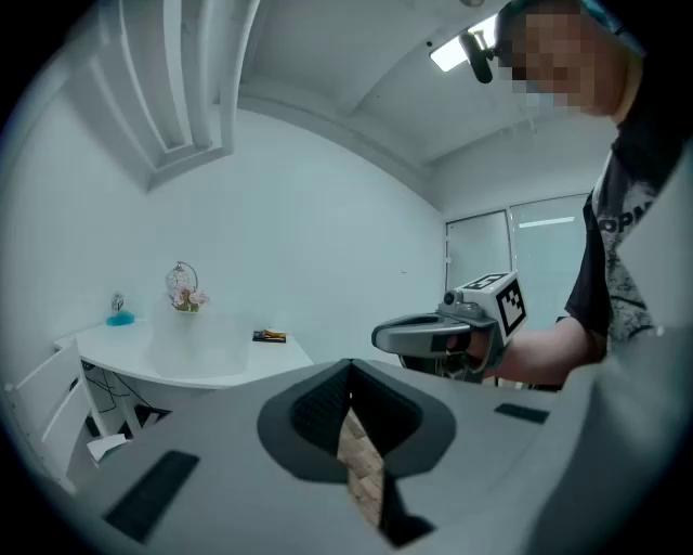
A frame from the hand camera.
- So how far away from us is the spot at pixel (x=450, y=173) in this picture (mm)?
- approx. 2189 millimetres
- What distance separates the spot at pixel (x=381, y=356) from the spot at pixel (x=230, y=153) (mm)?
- approx. 2230 millimetres
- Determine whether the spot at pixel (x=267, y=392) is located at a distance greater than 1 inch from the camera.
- yes
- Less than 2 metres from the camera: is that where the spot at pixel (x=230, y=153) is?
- yes
